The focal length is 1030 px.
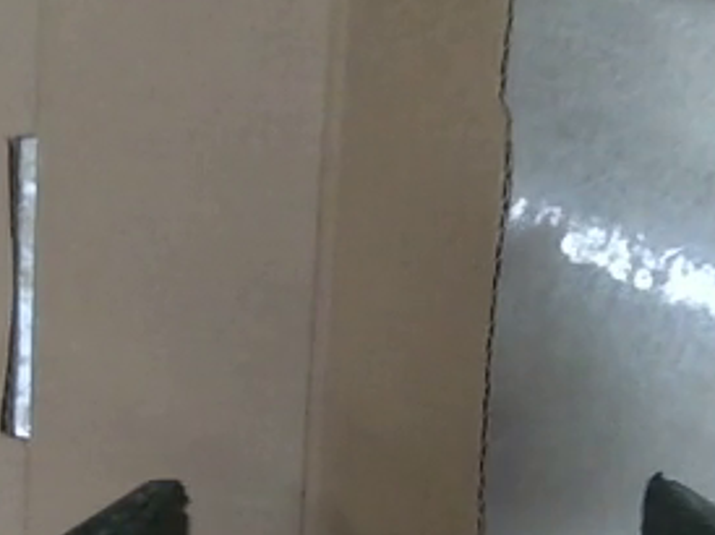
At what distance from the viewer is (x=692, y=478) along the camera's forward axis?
0.191m

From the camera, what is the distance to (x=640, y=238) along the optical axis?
193mm

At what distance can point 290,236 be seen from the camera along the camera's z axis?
201 mm

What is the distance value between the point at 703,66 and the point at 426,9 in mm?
67

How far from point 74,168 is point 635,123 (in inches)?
4.26

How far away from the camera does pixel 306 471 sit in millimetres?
200

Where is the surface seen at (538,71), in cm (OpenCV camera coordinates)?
(3.4, -3.6, 19.6)

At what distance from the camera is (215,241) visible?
0.667ft

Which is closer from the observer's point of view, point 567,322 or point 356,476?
point 356,476

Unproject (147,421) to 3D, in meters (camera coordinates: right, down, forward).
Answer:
(-0.042, 0.031, 0.205)

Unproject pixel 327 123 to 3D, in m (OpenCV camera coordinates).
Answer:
(-0.005, -0.027, 0.201)

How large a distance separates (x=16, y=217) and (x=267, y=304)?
0.173ft

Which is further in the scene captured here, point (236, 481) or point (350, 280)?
point (236, 481)

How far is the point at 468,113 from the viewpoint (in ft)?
0.445

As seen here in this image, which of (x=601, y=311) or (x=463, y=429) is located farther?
(x=601, y=311)

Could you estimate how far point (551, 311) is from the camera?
0.640 feet

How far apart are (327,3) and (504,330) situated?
7.0 centimetres

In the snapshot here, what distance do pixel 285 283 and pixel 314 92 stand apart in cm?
3.7

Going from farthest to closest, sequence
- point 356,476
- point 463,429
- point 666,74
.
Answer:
point 666,74 > point 356,476 > point 463,429

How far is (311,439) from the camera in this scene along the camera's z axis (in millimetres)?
199

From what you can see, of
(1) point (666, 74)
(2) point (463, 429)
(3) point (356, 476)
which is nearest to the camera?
(2) point (463, 429)

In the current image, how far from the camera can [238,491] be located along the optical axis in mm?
202

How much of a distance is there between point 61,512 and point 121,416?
0.024 metres
